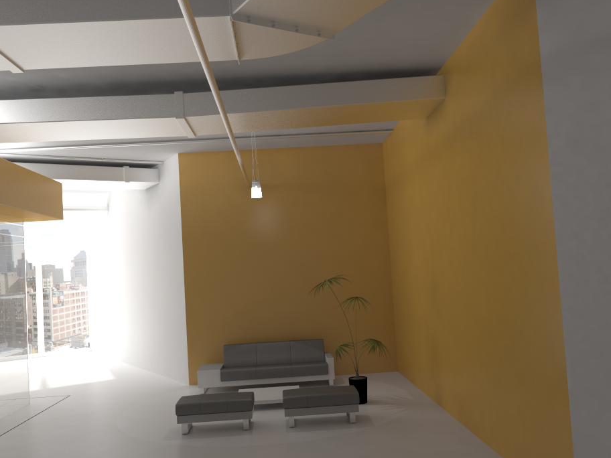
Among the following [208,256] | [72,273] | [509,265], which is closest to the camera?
[509,265]

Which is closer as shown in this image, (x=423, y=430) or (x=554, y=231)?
(x=554, y=231)

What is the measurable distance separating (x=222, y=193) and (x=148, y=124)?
415 cm

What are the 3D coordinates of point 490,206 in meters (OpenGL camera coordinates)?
(1.89, 0.23, -6.08)

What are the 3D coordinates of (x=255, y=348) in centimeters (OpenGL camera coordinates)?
(-93, -223, -1104)

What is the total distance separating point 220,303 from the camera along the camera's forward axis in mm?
11457

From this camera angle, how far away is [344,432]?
7.41 metres

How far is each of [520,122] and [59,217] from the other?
867cm

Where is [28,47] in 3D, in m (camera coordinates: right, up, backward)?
(-2.40, 1.57, -5.15)

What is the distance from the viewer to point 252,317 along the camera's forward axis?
1147 centimetres

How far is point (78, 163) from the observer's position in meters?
12.1

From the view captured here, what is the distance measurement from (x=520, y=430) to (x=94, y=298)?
1461cm

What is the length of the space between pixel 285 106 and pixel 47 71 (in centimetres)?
279

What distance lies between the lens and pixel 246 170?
11.7 metres

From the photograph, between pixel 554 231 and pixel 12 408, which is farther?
pixel 12 408

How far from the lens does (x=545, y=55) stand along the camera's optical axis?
4774mm

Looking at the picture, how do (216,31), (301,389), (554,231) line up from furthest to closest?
1. (301,389)
2. (216,31)
3. (554,231)

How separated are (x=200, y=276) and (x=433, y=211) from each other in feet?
16.7

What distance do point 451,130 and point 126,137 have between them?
14.2ft

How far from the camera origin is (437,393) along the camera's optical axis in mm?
8619

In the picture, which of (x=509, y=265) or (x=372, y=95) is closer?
(x=509, y=265)

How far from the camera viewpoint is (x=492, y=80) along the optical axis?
19.2 feet

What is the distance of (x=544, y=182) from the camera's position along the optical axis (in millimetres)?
4851
